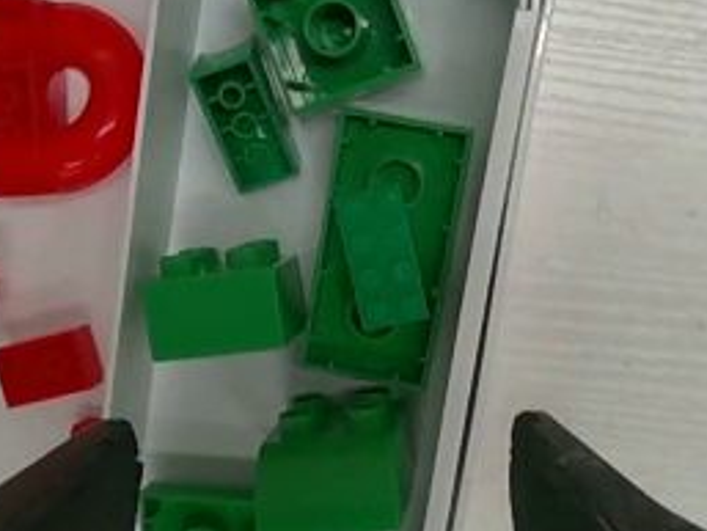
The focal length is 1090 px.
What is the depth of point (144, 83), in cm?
24.7
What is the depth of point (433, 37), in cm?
26.6
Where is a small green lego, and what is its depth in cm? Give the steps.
Pixel: (334, 463)
Endpoints: (257, 466), (411, 466)
Size in the image = 411 - 257 = 154 px
Physical size ≈ 3.4 cm
Distance = focal length × physical size / size in the image = 1090 × 3.4 / 154 = 24.1 cm
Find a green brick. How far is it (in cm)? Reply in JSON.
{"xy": [240, 306], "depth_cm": 24.7}
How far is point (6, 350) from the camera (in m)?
0.277
